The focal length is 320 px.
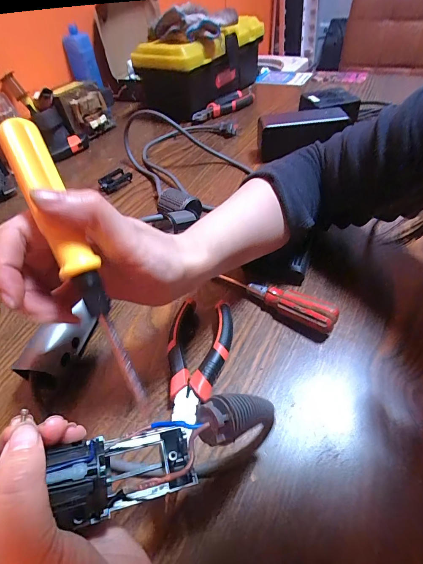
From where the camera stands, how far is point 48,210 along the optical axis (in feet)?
0.467

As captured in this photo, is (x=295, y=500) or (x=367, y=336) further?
(x=367, y=336)

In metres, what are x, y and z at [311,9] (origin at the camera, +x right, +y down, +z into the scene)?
(0.365, -0.990, 1.153)

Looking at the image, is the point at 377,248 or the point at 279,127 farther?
the point at 279,127

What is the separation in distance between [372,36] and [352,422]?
1.242 metres

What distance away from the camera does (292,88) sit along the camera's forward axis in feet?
2.248

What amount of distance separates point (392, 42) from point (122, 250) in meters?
1.306

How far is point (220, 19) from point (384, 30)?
2.575 ft

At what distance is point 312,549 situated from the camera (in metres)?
0.184

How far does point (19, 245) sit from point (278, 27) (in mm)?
1438

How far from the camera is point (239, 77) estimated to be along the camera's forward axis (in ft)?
2.186

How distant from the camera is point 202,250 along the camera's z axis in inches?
8.37

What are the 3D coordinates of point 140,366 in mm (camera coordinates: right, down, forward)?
(-62, 74, 277)

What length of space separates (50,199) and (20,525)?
127mm

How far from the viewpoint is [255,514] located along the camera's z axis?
0.195 meters

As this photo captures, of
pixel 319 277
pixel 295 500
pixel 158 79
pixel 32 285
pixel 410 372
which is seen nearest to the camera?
pixel 32 285

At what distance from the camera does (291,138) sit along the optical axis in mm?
494

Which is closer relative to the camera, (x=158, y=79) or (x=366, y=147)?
(x=366, y=147)

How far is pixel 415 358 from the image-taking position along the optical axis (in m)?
0.256

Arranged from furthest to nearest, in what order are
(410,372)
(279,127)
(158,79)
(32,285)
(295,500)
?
1. (158,79)
2. (279,127)
3. (410,372)
4. (295,500)
5. (32,285)

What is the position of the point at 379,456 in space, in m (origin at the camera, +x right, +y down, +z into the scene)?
(0.113, 0.117, 0.213)

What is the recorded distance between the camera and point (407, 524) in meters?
0.189

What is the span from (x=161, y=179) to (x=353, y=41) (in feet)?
3.167
